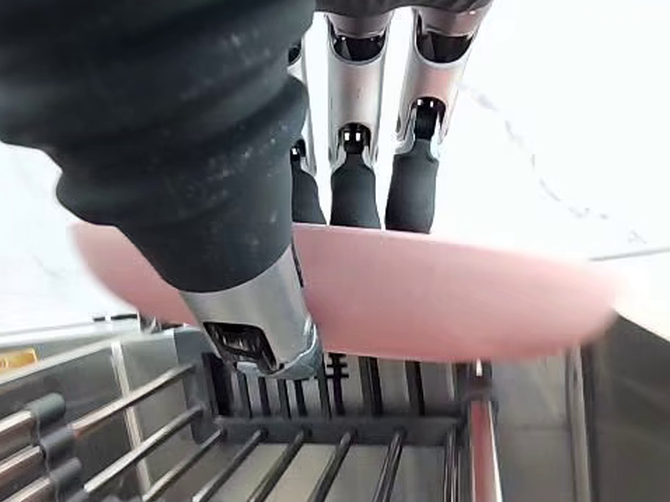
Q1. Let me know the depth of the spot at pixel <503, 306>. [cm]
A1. 10.9 centimeters

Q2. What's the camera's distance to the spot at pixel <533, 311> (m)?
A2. 0.111 meters

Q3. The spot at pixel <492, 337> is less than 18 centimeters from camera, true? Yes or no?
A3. Yes

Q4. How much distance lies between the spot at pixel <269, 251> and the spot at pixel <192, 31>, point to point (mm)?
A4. 36 millimeters

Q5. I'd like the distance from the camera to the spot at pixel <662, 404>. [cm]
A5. 15.1 centimeters

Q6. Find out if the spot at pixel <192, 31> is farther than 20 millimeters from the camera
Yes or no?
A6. Yes

